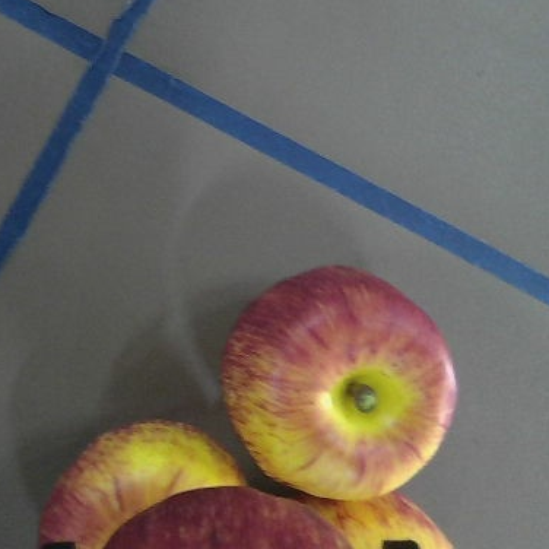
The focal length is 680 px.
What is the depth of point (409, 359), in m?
0.202
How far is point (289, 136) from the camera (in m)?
0.257
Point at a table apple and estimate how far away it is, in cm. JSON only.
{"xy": [339, 383], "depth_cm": 20.0}
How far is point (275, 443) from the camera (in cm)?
20.1
